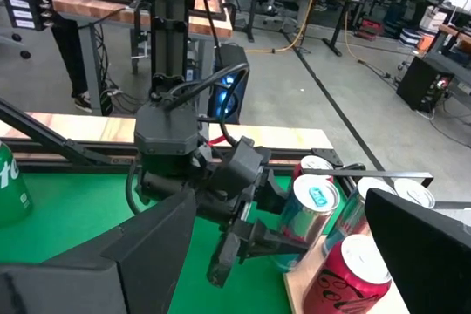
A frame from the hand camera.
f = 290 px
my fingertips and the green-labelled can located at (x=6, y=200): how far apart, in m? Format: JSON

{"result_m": 0.446}

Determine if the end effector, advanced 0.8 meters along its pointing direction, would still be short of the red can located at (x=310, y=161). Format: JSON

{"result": false}

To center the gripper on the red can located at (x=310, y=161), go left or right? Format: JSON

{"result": "right"}

